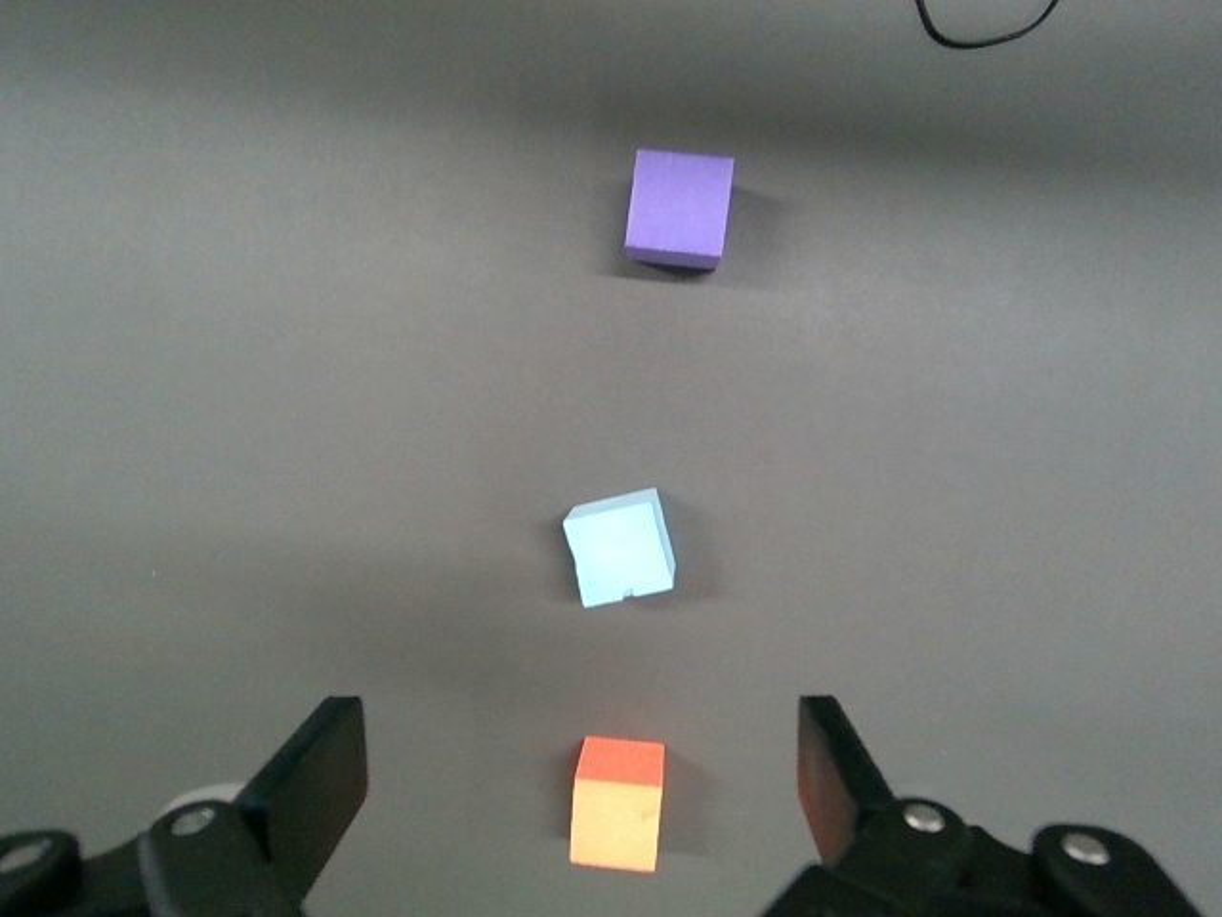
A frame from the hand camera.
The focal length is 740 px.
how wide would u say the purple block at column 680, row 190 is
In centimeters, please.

That'd be about 6.0 centimeters.

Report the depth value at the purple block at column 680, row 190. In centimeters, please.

I'd say 45.9 centimeters.

